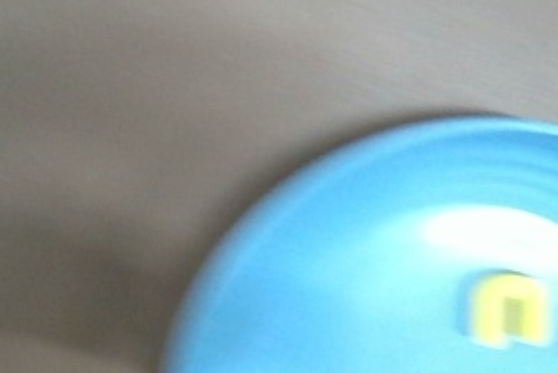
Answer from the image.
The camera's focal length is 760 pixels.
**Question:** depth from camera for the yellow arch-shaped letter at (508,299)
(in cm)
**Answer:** 24.9 cm

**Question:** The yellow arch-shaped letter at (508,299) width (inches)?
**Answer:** 1.0 in

